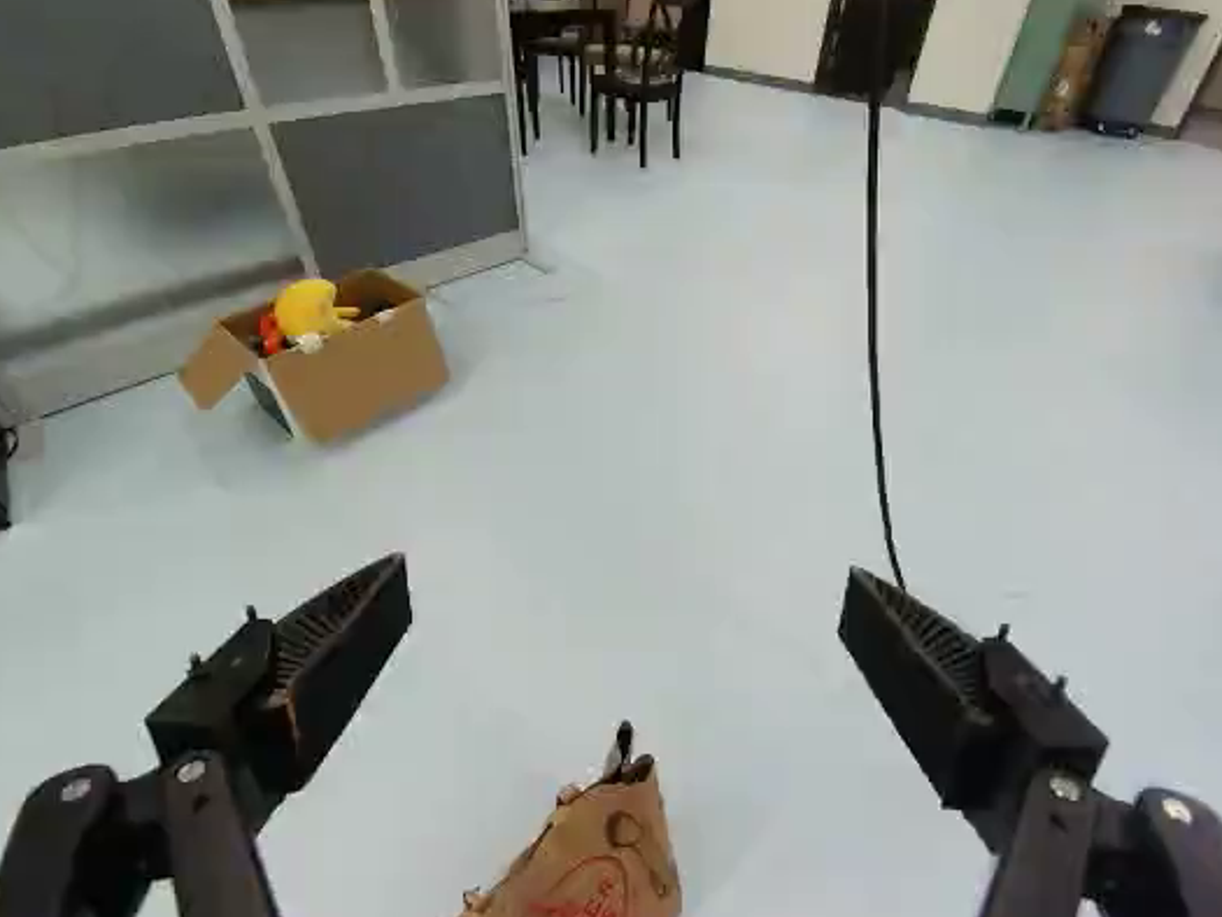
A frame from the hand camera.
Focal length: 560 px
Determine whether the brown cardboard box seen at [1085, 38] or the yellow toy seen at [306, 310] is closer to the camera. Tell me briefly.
The yellow toy is nearer the lens.
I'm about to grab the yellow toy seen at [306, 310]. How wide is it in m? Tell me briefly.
About 0.18 m, judging by the image.
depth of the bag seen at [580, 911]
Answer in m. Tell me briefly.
The bag seen at [580, 911] sits about 0.65 m away.
